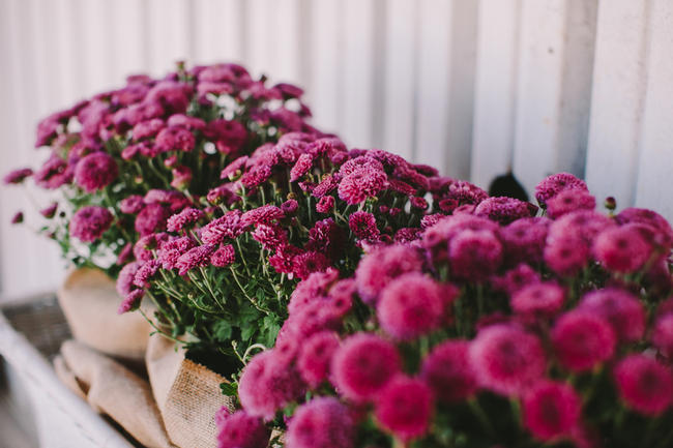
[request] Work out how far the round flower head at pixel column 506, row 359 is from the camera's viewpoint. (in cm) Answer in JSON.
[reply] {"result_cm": 58.6}
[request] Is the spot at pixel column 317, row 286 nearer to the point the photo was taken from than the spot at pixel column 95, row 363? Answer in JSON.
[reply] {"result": true}
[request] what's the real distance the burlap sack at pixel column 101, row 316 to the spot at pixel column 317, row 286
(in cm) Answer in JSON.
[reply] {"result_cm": 53.2}
